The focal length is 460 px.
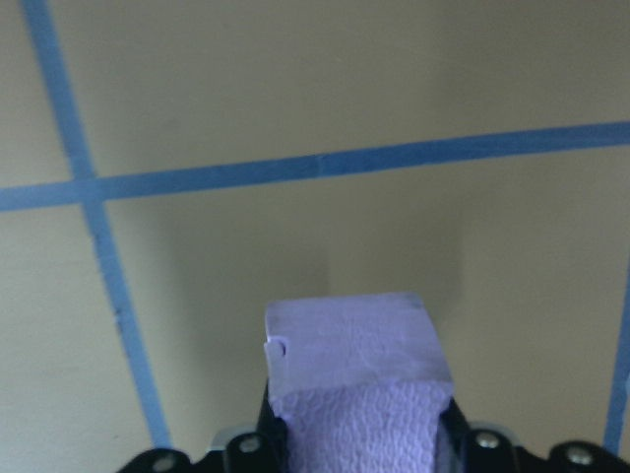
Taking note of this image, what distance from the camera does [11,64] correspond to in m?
0.172

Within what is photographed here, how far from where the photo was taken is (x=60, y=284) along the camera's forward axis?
0.204 metres

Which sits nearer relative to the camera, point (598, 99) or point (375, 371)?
point (375, 371)

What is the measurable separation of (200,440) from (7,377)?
0.099 m

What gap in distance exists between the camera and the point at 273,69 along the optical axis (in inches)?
6.94

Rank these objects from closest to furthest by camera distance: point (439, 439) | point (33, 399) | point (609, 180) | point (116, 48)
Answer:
point (439, 439) < point (116, 48) < point (609, 180) < point (33, 399)

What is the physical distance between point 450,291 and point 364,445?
9.8 centimetres

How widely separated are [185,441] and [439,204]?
17.6 cm

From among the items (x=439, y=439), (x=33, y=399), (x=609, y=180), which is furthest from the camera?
(x=33, y=399)

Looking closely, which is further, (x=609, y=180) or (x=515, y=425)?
(x=515, y=425)

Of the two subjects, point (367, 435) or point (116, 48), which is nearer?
point (367, 435)

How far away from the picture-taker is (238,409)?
0.231 metres

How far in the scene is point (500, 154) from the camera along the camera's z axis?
7.51 inches

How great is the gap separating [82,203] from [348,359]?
131 millimetres

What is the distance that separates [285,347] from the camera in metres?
0.147

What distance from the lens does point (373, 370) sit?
134 mm

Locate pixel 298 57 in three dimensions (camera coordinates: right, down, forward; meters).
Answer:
(-0.008, -0.068, 0.175)

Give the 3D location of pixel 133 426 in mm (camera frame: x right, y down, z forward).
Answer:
(-96, 98, 232)

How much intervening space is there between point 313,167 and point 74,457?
0.654ft

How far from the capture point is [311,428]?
0.132 m

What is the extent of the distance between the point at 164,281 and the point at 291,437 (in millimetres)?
103

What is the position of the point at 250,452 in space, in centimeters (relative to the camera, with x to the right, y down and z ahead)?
(-1.7, 5.2, 10.8)

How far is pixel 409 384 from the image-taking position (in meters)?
0.130
